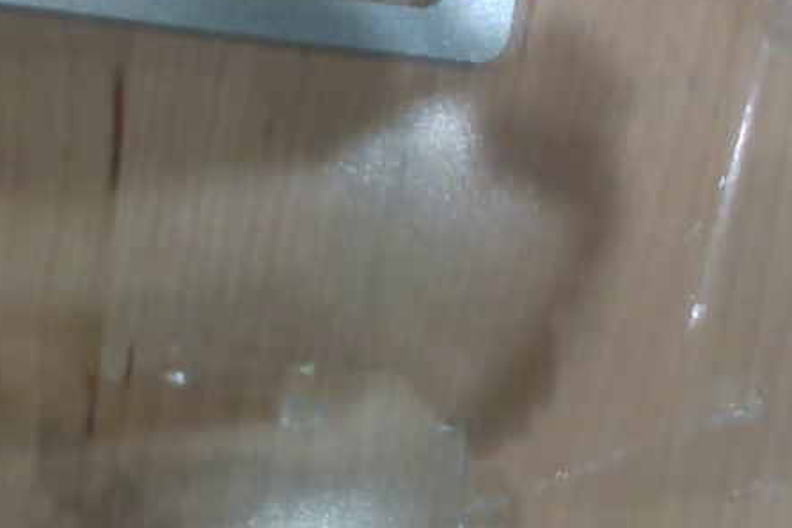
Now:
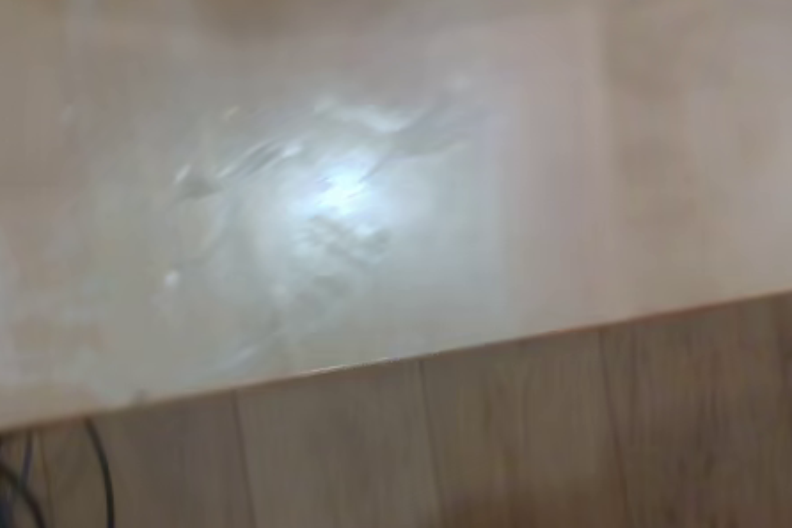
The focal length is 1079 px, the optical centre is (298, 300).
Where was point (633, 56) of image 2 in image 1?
out of view
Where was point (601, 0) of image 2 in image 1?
out of view
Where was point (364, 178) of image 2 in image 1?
out of view
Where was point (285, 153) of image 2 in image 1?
out of view
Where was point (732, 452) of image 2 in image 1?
out of view
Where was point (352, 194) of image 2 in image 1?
out of view
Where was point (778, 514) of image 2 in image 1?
out of view
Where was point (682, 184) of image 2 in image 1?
out of view
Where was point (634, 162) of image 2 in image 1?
out of view
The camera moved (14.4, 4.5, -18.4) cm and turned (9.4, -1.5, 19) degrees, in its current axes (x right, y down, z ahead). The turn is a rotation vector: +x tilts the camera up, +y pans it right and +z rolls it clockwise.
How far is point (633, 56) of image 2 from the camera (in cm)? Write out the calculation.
Same point in image 1: out of view, so can't triangulate
Depth: about 33.8 cm
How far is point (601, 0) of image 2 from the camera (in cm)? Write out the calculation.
Same point in image 1: out of view, so can't triangulate
Depth: about 33.7 cm
